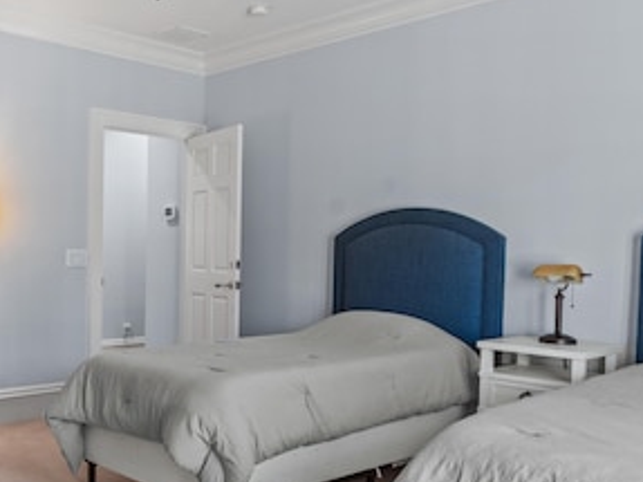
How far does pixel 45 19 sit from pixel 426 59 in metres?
2.56

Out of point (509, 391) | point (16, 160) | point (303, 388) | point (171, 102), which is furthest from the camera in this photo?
point (171, 102)

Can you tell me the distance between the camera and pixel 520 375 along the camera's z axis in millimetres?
3922

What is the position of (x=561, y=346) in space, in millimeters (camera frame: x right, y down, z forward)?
(1140, 519, 3840)

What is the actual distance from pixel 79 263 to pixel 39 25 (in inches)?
65.9

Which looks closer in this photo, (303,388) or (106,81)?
(303,388)

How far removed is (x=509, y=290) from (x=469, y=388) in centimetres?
61

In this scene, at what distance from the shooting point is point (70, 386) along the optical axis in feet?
11.5

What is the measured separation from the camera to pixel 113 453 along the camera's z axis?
11.3ft

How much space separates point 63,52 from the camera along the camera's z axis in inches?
204

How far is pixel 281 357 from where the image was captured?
12.2 feet

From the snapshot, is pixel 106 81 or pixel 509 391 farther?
pixel 106 81

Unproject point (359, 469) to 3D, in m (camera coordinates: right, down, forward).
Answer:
(0.17, 1.08, 3.56)

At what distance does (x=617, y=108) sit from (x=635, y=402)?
5.85 feet

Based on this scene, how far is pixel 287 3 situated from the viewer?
4.82 metres

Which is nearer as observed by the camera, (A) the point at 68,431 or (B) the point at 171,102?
(A) the point at 68,431

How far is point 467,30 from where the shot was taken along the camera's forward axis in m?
4.63

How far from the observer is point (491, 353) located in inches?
160

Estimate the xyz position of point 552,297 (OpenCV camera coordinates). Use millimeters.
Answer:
(1203, 307, 4218)

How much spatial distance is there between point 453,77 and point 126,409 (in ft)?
9.09

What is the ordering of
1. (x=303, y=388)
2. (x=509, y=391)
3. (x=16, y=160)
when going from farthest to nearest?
1. (x=16, y=160)
2. (x=509, y=391)
3. (x=303, y=388)

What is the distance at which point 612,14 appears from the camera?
4.10 metres

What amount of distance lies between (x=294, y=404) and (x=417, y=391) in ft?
2.89
